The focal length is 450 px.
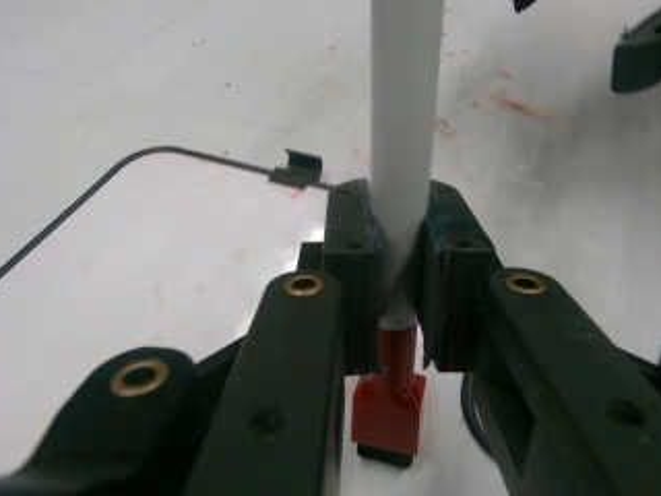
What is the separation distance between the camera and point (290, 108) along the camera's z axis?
232 mm

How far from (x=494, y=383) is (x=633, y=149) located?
0.620ft

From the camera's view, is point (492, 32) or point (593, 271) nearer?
point (593, 271)

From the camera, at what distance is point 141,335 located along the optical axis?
5.68 inches

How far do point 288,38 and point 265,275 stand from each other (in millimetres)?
191

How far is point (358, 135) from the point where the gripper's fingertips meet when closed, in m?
0.12

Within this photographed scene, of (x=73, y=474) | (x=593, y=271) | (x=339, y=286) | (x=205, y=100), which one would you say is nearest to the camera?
(x=73, y=474)

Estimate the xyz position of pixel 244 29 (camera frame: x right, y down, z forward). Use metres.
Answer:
(-0.055, -0.141, 0.293)

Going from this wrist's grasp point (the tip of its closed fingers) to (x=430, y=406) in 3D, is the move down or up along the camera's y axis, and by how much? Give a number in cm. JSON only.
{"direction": "down", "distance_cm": 4.9}

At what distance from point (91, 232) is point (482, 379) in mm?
155

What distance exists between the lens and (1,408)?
132 millimetres

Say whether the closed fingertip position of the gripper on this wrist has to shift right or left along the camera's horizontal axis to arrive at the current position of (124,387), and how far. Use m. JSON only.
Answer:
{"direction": "left", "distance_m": 0.039}

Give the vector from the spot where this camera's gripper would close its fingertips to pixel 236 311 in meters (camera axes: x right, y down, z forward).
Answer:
(-0.044, 0.025, 0.042)

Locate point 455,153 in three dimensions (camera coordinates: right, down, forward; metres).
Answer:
(0.058, -0.043, 0.203)

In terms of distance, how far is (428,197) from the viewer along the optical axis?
8.9 cm

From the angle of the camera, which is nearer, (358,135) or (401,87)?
(401,87)

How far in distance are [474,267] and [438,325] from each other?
0.039ft

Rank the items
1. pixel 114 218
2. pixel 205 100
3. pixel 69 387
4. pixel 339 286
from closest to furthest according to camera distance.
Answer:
pixel 339 286 → pixel 69 387 → pixel 114 218 → pixel 205 100

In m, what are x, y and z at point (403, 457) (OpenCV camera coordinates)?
(0.019, 0.053, 0.113)

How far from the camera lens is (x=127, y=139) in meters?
0.22

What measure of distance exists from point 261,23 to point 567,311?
11.61 inches

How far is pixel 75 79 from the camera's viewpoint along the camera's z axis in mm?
257

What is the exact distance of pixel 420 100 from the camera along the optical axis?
7.7 centimetres

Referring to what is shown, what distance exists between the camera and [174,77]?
0.839ft

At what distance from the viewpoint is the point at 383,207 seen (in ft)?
0.29

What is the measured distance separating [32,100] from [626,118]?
0.31 metres

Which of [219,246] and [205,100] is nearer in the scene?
[219,246]
